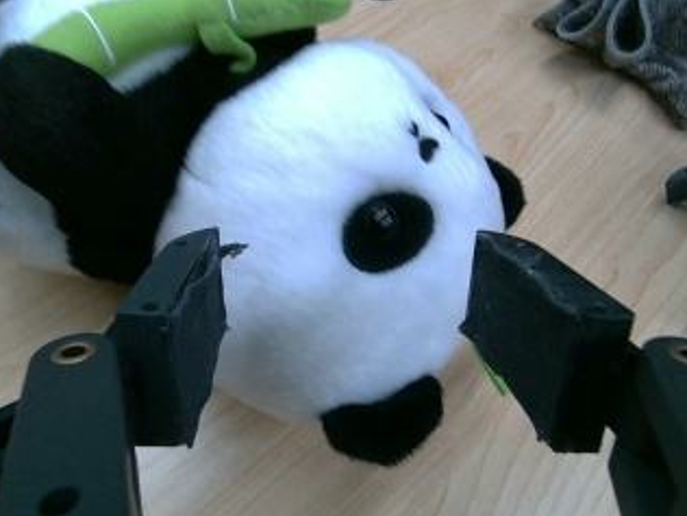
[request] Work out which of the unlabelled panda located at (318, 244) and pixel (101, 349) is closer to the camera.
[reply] Pixel (101, 349) is nearer the lens.
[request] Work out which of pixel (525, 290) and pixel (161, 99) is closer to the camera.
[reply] Pixel (525, 290) is nearer the lens.
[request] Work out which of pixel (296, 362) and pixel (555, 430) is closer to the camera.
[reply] Pixel (555, 430) is nearer the lens.
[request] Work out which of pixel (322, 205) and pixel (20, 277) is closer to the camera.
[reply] Pixel (322, 205) is nearer the lens.
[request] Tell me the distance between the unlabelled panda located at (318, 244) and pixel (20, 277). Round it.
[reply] Approximately 15 cm.
